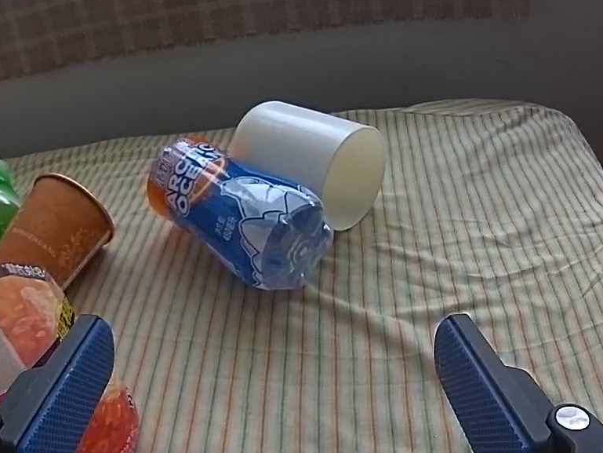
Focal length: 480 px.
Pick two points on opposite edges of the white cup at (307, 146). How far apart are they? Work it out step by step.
Actual span ≈ 10.8 cm
Opposite edges: (253, 107), (377, 196)
Apparent span = √((377 - 253)² + (196 - 107)²) = 153 px
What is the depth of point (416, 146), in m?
0.391
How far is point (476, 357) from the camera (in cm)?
9.0
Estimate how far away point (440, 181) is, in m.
0.352
